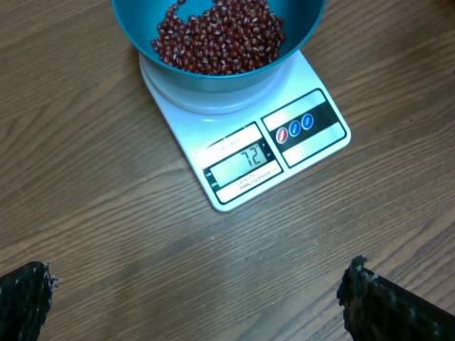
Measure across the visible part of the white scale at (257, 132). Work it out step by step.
Actual size ≈ 15.1 cm
Edges: (176, 137), (309, 65)
Apparent size = √((309 - 176)² + (137 - 65)²) = 151 px
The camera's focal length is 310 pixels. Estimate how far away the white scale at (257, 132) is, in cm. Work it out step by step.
Distance from the camera = focal length × actual size / apparent size = 310 × 15.1 / 151 = 31.0 cm
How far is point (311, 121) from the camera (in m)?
0.298
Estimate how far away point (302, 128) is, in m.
0.297
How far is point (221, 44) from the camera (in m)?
0.284
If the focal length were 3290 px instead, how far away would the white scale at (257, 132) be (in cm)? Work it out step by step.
Distance from the camera = focal length × actual size / apparent size = 3290 × 15.1 / 151 = 329.0 cm
